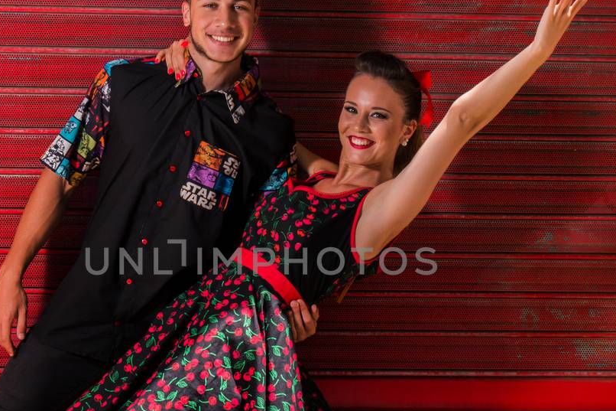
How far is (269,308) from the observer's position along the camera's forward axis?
336cm

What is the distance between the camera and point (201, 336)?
3.29 m

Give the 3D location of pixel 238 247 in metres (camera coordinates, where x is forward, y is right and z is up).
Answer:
(3.63, -0.25, -0.15)

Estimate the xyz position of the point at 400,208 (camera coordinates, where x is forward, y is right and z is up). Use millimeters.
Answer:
(3178, 286, -11)

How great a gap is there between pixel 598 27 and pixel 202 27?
167 centimetres

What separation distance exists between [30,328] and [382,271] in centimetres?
141

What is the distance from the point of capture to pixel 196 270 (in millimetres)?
3576

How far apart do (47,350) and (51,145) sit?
0.73 m

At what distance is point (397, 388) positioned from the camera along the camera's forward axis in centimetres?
413

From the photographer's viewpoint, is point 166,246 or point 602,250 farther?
point 602,250

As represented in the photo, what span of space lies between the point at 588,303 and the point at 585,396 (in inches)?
15.0

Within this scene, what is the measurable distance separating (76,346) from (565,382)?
1998 mm

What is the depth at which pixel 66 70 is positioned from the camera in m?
3.98

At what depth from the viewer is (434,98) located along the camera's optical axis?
13.6 feet

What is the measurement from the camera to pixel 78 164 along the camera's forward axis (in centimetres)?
365

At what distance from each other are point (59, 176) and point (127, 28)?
2.30 feet

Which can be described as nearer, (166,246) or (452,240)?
(166,246)

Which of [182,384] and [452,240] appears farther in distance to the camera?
[452,240]

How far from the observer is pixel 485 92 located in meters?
3.02

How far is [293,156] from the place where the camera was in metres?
3.73

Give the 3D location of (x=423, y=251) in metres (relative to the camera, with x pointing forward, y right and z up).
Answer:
(4.16, 0.47, -0.19)
